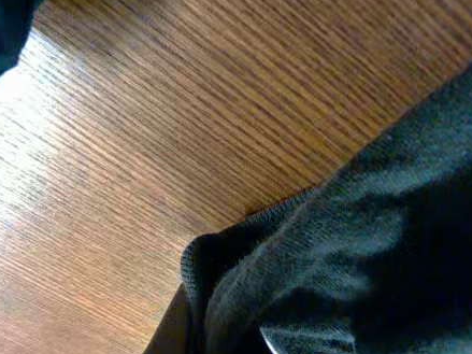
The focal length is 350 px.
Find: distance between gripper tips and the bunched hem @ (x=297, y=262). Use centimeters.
2.6

